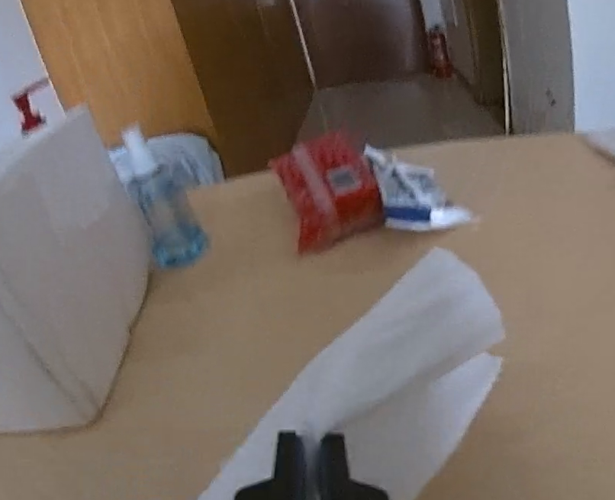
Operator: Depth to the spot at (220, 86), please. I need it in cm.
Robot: 176.6 cm
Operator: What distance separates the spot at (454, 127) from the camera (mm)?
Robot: 2528 mm
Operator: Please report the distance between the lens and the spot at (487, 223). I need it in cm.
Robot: 34.0 cm
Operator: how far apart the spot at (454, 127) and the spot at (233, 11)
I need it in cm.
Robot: 134.6 cm
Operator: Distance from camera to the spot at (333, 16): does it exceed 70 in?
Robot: yes
